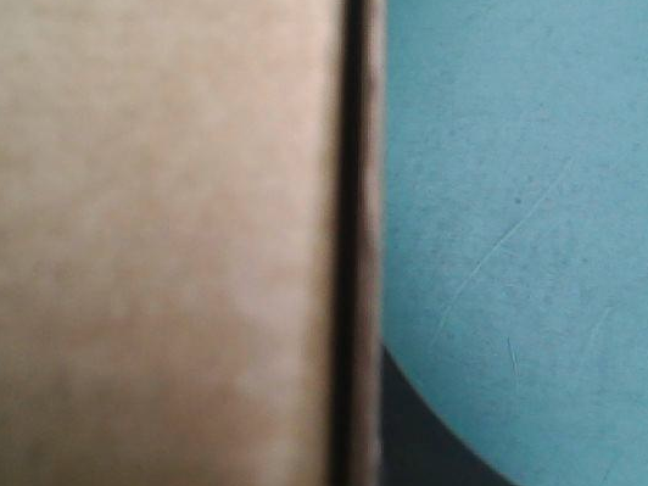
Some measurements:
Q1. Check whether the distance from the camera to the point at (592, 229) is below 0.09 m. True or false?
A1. false

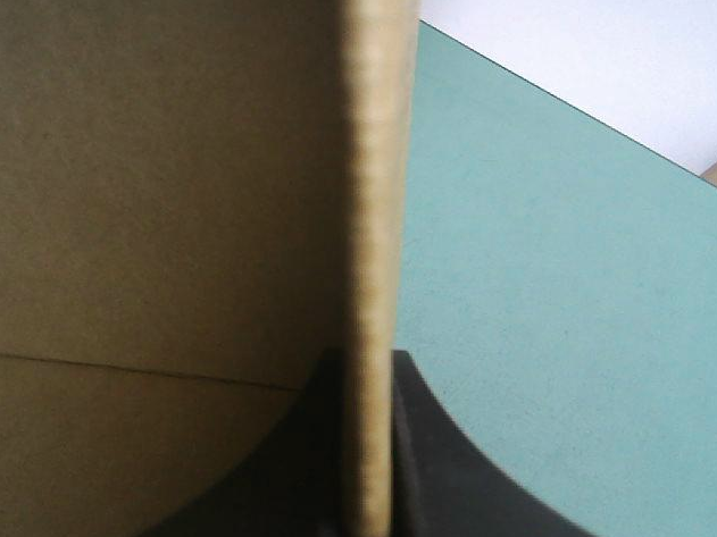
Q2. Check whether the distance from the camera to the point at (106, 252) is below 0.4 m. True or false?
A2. true

